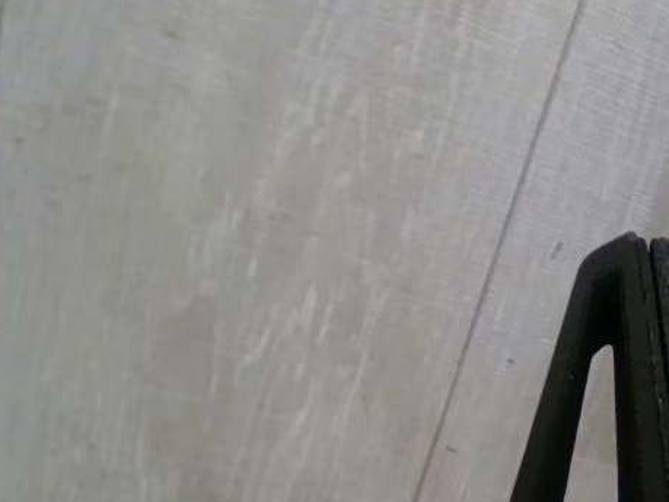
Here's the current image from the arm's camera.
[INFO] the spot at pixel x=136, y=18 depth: 404 mm
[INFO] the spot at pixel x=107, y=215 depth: 421 mm
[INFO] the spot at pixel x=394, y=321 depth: 427 mm
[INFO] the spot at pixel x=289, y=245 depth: 421 mm
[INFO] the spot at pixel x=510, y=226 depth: 416 mm
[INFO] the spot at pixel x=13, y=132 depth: 415 mm
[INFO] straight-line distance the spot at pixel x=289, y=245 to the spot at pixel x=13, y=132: 112 mm
